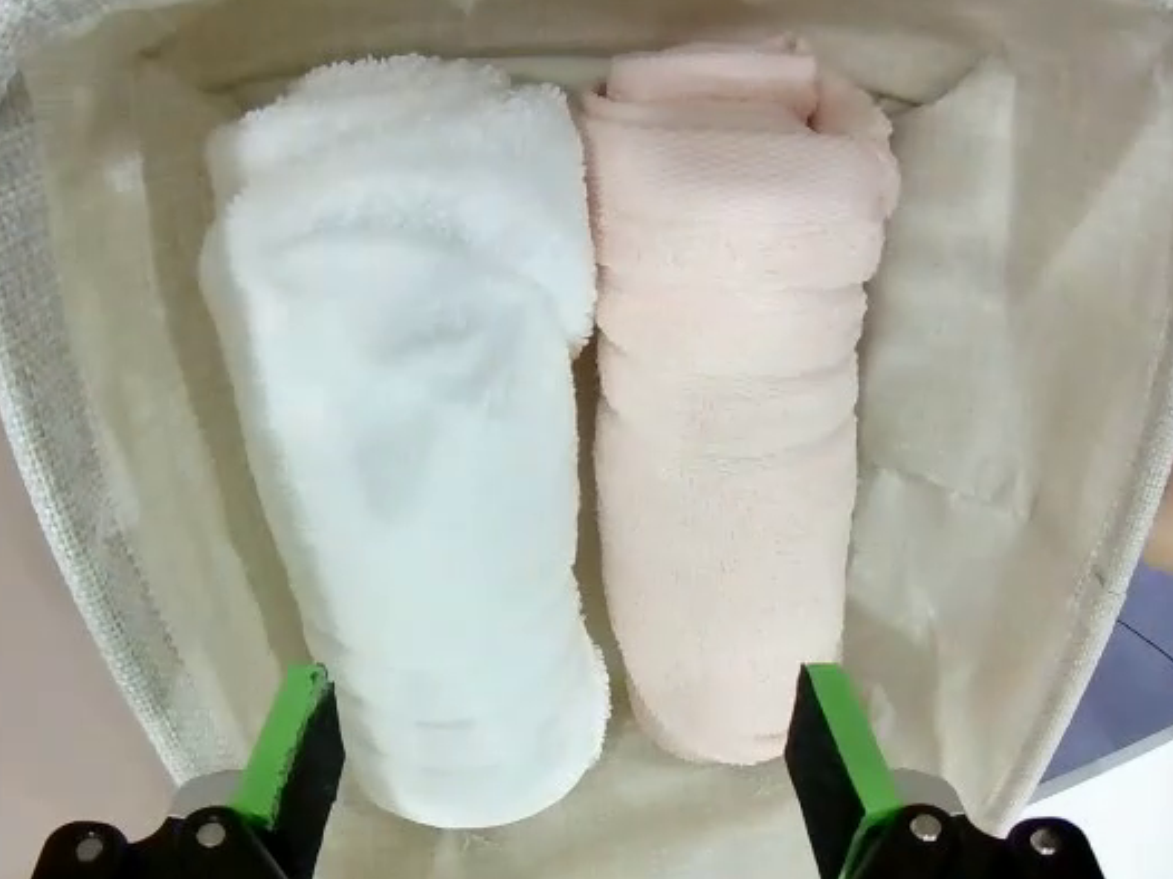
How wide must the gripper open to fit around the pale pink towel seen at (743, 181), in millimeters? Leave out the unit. 60
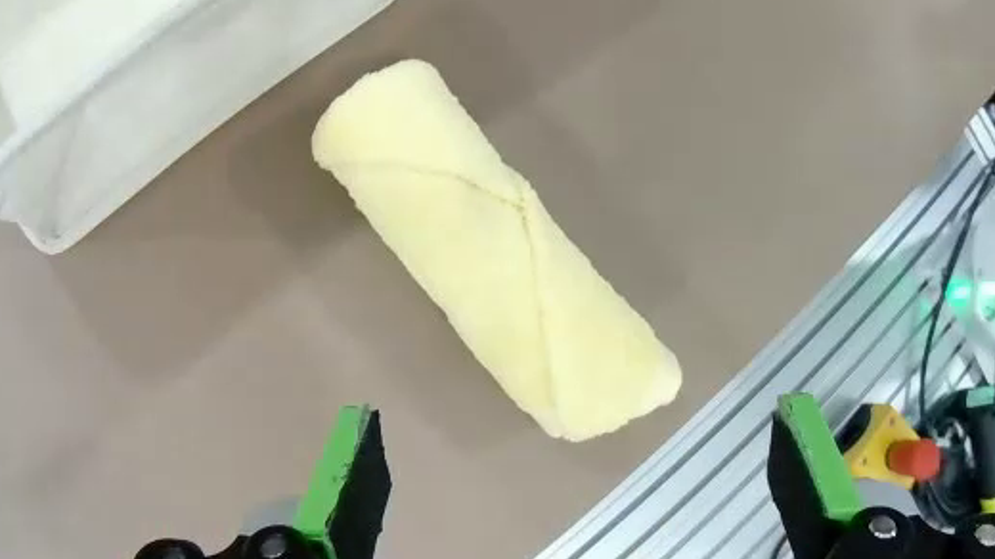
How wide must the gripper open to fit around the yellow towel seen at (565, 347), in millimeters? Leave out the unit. 72
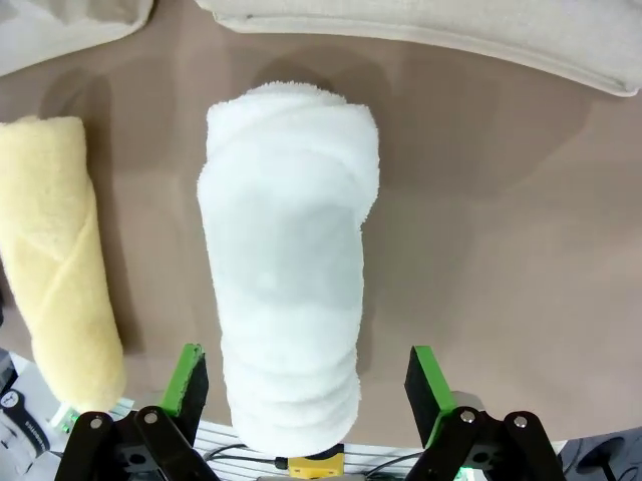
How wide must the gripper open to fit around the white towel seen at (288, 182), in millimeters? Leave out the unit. 73
